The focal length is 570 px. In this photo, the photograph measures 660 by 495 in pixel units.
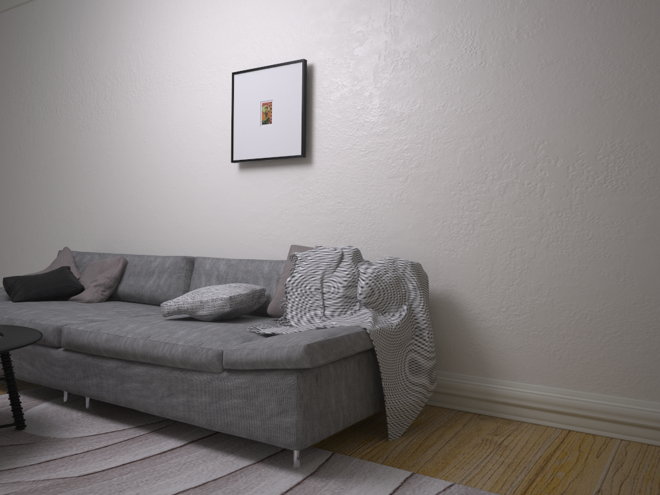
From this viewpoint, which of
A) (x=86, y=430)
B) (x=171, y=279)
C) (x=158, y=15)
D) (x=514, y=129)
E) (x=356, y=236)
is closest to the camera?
(x=86, y=430)

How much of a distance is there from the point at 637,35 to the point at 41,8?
15.6 feet

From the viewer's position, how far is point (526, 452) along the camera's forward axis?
7.67 feet

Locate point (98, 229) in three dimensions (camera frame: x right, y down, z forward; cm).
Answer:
(-201, -15, 451)

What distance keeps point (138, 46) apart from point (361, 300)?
2891 mm

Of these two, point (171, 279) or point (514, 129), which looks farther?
point (171, 279)

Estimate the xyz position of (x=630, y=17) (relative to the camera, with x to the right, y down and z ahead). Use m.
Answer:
(1.21, -1.01, 2.49)

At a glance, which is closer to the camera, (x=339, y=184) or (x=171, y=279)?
(x=339, y=184)

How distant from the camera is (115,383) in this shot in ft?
8.43

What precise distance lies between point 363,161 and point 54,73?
3188 mm

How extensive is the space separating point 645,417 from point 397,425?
1.06 metres

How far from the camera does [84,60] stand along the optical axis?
15.1 ft

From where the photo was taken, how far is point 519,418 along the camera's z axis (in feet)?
8.99

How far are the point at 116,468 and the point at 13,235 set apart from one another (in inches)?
153

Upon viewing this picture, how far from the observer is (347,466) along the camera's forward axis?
215 centimetres

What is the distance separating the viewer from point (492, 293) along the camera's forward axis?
283cm

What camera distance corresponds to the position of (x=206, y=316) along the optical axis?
2.76 m

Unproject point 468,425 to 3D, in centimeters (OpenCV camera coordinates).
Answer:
(54, 83, 268)

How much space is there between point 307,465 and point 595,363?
1365 mm

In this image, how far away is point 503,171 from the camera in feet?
9.16

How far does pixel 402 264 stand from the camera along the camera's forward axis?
2750mm

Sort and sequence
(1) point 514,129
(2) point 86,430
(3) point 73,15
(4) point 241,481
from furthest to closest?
(3) point 73,15 > (1) point 514,129 > (2) point 86,430 > (4) point 241,481
